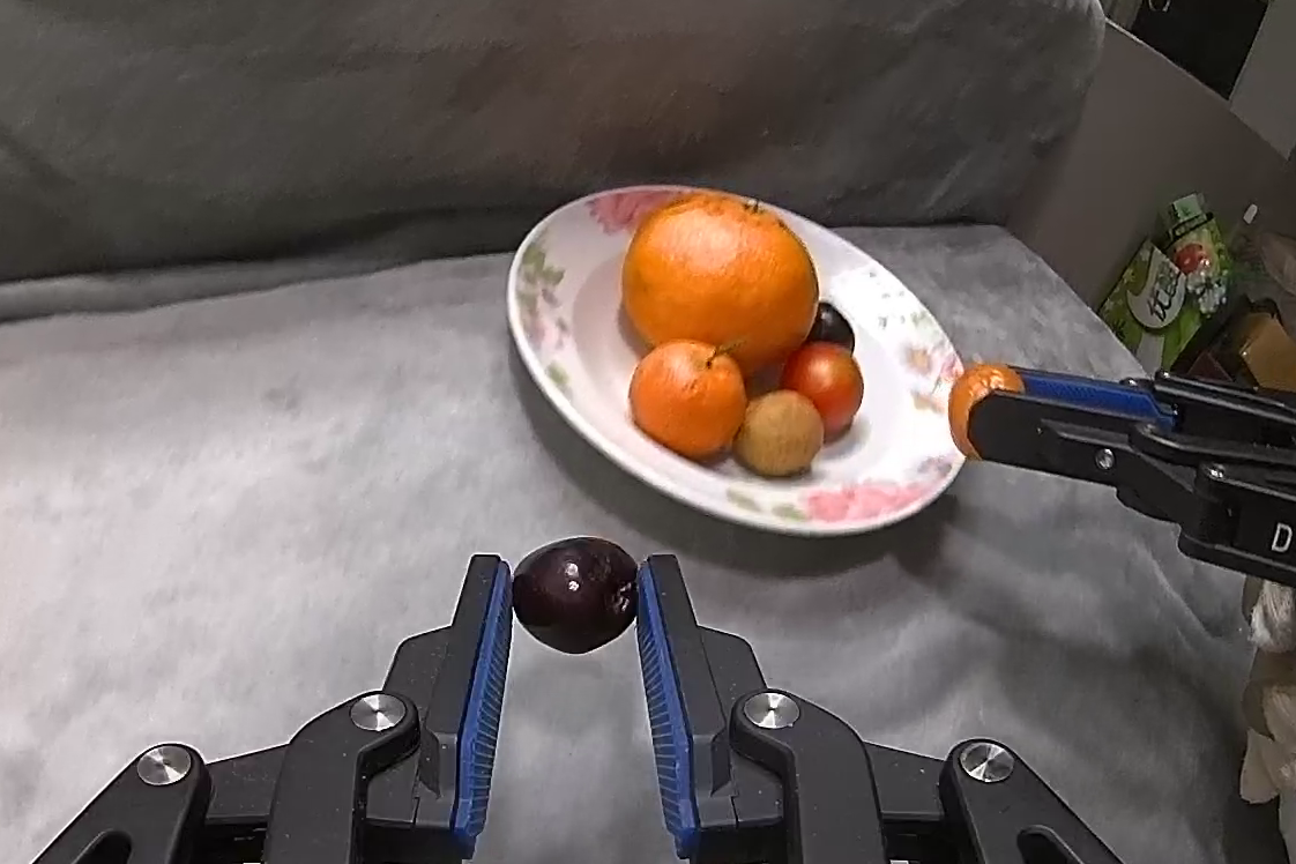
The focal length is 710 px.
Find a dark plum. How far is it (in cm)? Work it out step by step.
Pixel: (578, 587)
Endpoints: (574, 538), (574, 653)
Apparent span = 653 - 538 = 115 px
Physical span ≈ 2.1 cm
Depth = focal length × physical span / apparent span = 710 × 2.1 / 115 = 13.0 cm
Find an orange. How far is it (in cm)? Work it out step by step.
Pixel: (713, 269)
Endpoints: (627, 251), (815, 307)
Apparent span = √((815 - 627)² + (307 - 251)²) = 196 px
Physical span ≈ 6.9 cm
Depth = focal length × physical span / apparent span = 710 × 6.9 / 196 = 25.0 cm
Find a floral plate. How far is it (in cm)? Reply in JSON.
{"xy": [873, 478], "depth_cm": 21.9}
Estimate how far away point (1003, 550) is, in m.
0.230
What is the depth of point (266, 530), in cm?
18.9
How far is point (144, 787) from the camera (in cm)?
6.1
